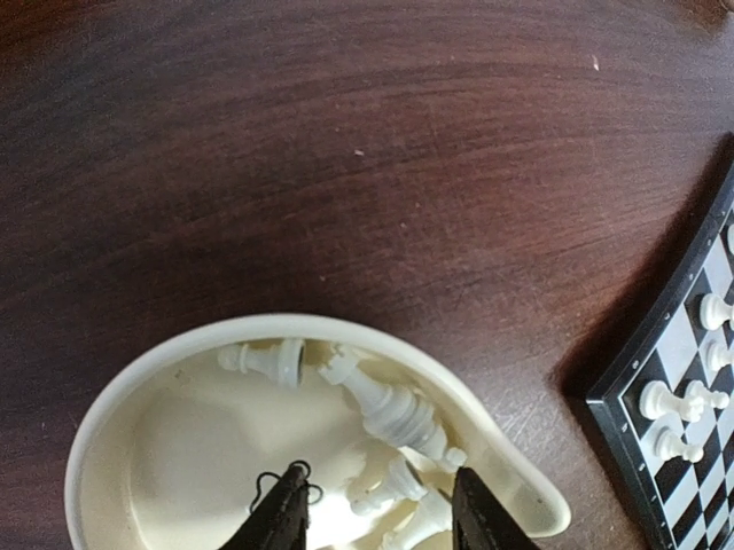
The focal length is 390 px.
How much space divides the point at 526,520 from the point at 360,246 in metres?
0.096

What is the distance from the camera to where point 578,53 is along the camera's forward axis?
157 mm

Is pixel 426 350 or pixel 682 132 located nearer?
pixel 426 350

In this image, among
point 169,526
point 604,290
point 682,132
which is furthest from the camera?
point 682,132

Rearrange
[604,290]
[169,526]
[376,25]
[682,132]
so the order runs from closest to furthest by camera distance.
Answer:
[169,526]
[376,25]
[604,290]
[682,132]

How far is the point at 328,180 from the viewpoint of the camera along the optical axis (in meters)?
0.124

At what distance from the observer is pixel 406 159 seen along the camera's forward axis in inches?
5.15

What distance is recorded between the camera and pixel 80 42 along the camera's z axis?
99 mm

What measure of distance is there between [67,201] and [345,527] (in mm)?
146

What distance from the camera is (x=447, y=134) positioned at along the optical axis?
0.135 meters

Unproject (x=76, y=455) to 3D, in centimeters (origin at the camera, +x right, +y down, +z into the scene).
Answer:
(-7.3, 4.1, 6.8)

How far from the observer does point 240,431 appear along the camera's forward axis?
10.4cm

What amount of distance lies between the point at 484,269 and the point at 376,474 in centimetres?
8.1

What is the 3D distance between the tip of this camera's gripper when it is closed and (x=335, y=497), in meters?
0.028

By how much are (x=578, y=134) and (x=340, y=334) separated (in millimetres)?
146

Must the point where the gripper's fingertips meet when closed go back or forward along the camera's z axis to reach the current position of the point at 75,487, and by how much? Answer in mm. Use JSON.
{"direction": "back", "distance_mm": 26}

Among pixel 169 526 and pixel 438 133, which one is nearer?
pixel 169 526

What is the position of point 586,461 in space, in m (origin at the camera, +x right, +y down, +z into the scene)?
(0.099, 0.083, 0.152)

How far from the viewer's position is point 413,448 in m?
0.108

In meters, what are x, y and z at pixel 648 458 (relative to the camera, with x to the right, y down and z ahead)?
(0.132, 0.084, 0.143)

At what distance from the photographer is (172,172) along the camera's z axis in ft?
0.362

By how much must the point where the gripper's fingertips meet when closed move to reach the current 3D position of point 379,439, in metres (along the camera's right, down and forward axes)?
(-0.001, -0.005, 0.021)

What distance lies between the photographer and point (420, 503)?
109 millimetres

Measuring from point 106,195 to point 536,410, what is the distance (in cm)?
17.9

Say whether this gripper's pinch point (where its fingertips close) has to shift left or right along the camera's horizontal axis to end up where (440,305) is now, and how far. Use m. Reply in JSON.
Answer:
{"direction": "right", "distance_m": 0.021}

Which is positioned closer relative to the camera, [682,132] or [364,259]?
[364,259]

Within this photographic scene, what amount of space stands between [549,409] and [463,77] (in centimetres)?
14.1
